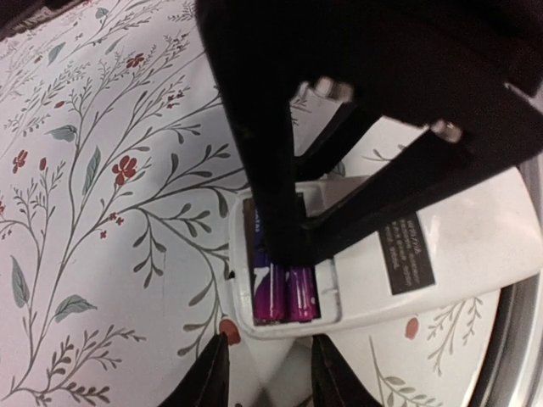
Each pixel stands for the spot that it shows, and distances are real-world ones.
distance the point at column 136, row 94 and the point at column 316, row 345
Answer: about 160 mm
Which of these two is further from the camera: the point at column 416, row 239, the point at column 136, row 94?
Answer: the point at column 136, row 94
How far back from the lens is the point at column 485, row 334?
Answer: about 90 mm
